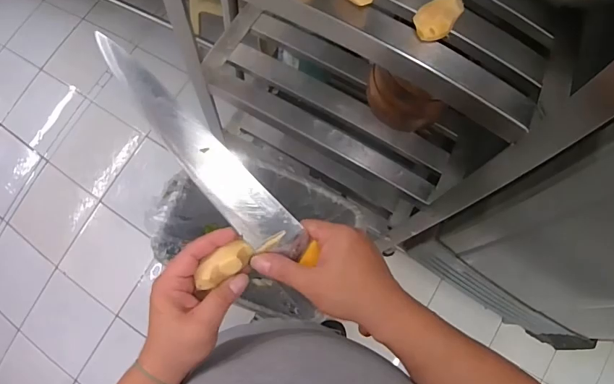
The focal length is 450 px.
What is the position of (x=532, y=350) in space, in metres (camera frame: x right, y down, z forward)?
(0.748, 0.510, 1.257)

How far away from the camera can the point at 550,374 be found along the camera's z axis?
1.23 meters

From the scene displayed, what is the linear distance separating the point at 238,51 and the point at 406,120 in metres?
0.30

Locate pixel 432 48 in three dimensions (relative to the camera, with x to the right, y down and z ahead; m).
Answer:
(0.126, -0.141, 0.412)

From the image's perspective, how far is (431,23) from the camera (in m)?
0.39

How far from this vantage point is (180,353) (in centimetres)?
37.7

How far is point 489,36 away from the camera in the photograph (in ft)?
1.39

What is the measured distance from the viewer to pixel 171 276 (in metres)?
0.40

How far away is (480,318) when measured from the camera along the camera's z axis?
126.5 cm

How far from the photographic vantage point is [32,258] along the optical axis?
1278 mm

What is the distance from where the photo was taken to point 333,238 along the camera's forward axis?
0.41m

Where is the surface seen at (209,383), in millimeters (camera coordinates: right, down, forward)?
(-84, 170, 361)

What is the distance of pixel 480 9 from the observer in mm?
436

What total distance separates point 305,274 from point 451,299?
994 mm
